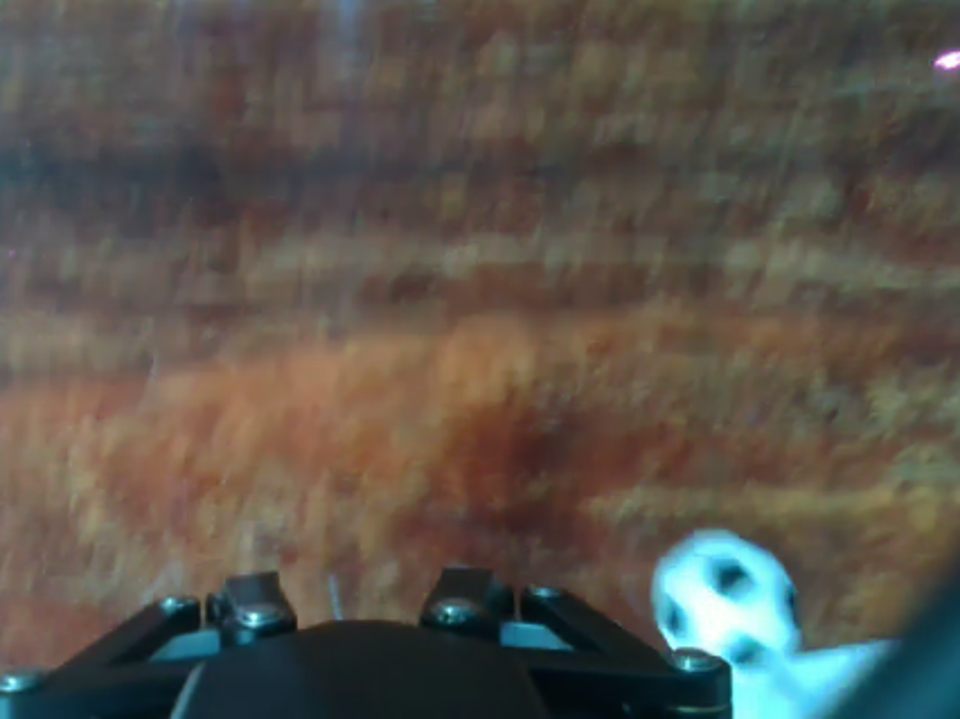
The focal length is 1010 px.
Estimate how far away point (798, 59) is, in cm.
28.9
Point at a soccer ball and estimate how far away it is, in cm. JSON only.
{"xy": [722, 593], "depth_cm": 28.4}
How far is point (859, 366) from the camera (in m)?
0.291
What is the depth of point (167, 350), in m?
0.283
